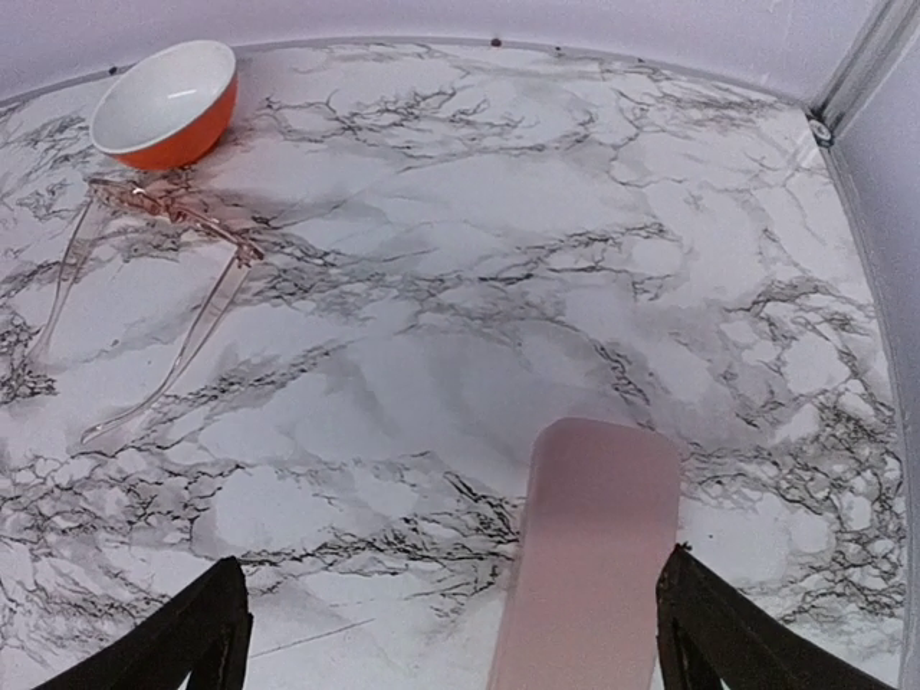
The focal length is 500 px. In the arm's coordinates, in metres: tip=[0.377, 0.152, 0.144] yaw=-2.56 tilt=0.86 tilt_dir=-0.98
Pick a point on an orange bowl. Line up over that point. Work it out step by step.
Orange bowl: at (164, 114)
Going straight down, the gripper lands at: (453, 565)
Offset right in the picture ≈ -0.217 m
Offset up in the picture ≈ 0.293 m
Picture right, in the arm's axes = (cos(yaw), sin(yaw)) = (cos(-2.56), sin(-2.56)) = (-0.836, -0.549)
Picture up, in the arm's axes = (-sin(yaw), cos(yaw)) = (0.549, -0.836)
Move = offset right · picture right + offset up · picture up = -0.217 · (-0.836, -0.549) + 0.293 · (0.549, -0.836) = (0.342, -0.126) m
Goal = tip + move = (0.377, 0.152) + (0.342, -0.126) = (0.719, 0.026) m
Distance to move = √(0.342² + (-0.126)²) = 0.364 m
Lined up before moving (within 0.02 m)? 0.364 ≥ 0.02, so no
